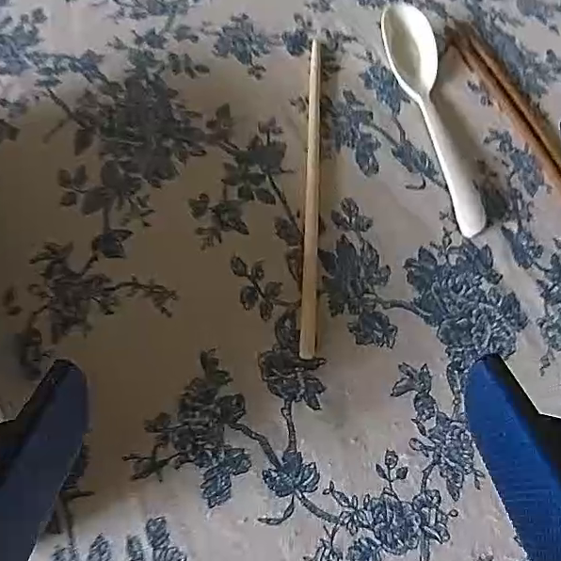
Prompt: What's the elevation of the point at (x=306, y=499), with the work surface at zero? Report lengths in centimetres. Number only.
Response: 0.0

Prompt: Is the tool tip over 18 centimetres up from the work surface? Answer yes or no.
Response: No

